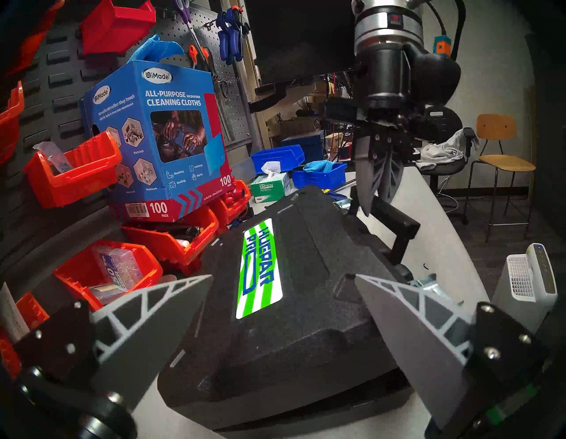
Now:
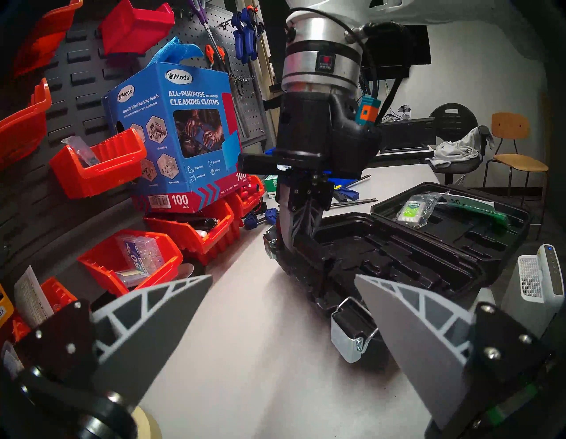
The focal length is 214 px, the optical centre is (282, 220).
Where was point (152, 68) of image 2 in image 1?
[129, 66]
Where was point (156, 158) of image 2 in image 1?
[132, 163]
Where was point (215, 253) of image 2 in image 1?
[199, 263]
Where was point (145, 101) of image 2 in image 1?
[121, 101]
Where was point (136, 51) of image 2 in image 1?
[116, 51]
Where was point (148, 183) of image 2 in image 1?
[124, 190]
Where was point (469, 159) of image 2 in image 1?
[454, 160]
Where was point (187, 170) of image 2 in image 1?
[165, 176]
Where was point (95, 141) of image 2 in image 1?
[70, 146]
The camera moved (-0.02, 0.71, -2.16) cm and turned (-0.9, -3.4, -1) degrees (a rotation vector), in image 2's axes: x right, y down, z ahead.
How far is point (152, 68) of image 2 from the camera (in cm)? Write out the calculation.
In image 1: (129, 66)
Lens distortion: too large to triangulate
Depth by eye ≈ 26.8 cm
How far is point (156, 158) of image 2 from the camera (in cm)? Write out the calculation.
In image 1: (132, 163)
Lens distortion: too large to triangulate
Depth by eye ≈ 33.6 cm
